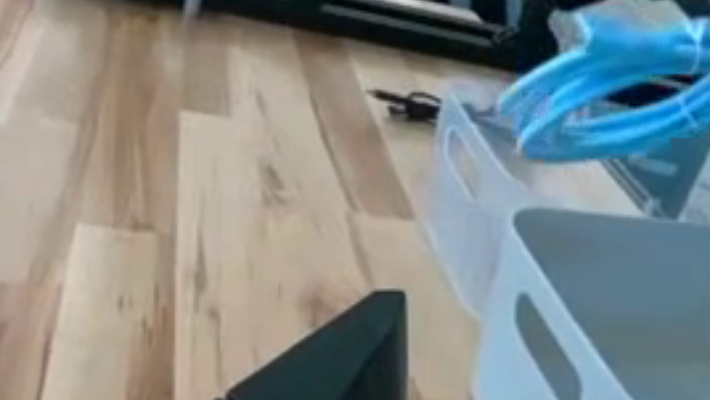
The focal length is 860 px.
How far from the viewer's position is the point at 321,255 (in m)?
0.449

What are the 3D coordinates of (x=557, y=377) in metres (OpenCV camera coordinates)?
(0.076, 0.067, 0.315)

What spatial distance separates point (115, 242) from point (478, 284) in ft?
0.565

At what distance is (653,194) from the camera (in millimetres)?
577

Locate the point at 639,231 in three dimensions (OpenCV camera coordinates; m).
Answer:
(0.131, 0.015, 0.382)

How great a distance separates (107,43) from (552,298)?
1.400ft

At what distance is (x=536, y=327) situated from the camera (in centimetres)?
32.4

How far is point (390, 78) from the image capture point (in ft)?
2.346

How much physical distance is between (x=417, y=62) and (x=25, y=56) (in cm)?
32.9

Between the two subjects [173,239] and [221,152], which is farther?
[221,152]

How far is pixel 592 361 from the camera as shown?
27.4 centimetres

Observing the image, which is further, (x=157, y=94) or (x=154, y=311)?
(x=157, y=94)

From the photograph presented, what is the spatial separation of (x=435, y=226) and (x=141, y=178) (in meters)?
0.158

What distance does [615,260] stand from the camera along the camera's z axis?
385mm

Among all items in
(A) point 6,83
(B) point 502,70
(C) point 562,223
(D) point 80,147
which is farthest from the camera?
(B) point 502,70

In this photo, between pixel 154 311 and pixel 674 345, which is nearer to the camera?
pixel 154 311

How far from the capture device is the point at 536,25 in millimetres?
795

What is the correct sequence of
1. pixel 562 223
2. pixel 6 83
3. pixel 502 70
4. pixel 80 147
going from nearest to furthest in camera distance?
1. pixel 562 223
2. pixel 80 147
3. pixel 6 83
4. pixel 502 70

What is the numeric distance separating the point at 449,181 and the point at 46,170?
205mm

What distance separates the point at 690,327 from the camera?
0.414 metres

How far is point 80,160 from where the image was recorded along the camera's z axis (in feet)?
1.564

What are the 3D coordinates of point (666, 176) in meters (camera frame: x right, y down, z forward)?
(0.213, -0.016, 0.565)

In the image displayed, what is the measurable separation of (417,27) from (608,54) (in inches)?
17.56
